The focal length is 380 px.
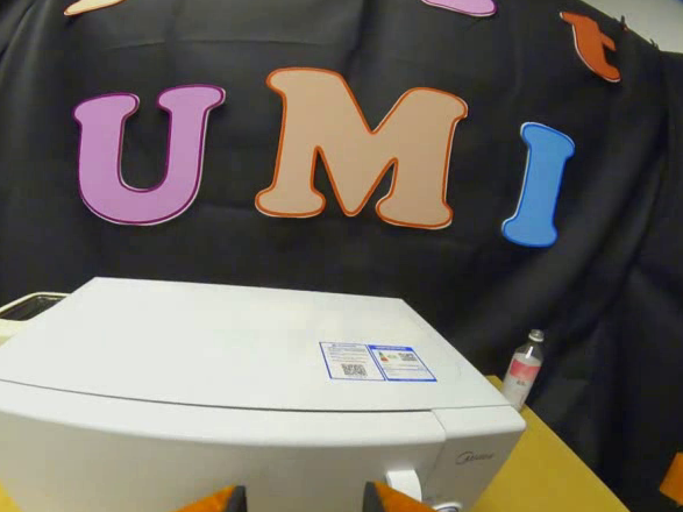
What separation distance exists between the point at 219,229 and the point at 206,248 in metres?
0.045

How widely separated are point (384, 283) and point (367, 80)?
16.26 inches

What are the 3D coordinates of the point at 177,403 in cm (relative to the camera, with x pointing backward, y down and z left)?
(-18.3, 9.4, 9.5)

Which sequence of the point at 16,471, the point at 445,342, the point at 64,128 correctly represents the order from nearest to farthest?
1. the point at 16,471
2. the point at 445,342
3. the point at 64,128

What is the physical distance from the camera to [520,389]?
55.9 centimetres

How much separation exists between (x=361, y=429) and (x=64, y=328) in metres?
0.251

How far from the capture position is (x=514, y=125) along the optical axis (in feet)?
1.999

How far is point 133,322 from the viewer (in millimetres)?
276

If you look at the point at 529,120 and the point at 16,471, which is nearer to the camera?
the point at 16,471

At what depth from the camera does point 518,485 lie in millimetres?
403

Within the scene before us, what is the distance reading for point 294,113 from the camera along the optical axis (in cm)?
57.0

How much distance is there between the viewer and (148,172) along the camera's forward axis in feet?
1.934

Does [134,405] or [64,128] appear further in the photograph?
[64,128]

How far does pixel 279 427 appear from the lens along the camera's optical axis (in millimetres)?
180

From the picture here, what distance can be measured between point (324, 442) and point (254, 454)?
40 millimetres

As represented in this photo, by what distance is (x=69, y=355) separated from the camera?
0.667ft

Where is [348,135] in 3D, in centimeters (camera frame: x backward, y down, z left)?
(-58.7, -22.7, -1.5)

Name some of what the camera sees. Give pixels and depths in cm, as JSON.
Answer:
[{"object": "microwave", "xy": [242, 413], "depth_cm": 18.6}]
